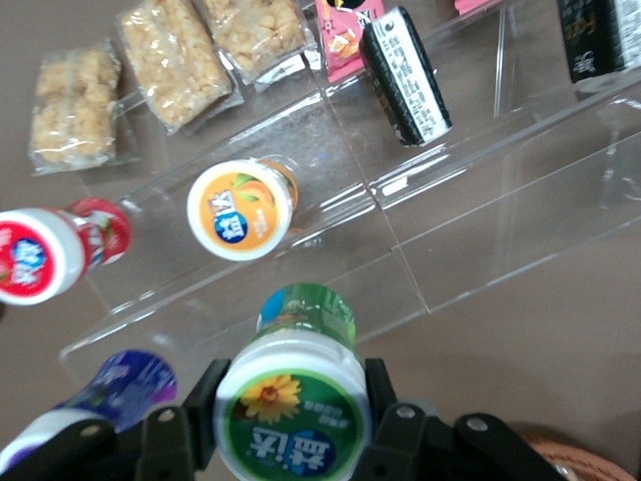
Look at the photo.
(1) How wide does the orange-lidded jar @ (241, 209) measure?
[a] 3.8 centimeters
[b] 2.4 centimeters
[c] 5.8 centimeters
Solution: c
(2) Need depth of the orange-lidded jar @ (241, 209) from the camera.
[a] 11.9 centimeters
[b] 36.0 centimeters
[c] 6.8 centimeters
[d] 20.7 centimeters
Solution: d
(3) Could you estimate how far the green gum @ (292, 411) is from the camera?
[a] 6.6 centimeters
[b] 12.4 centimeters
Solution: b
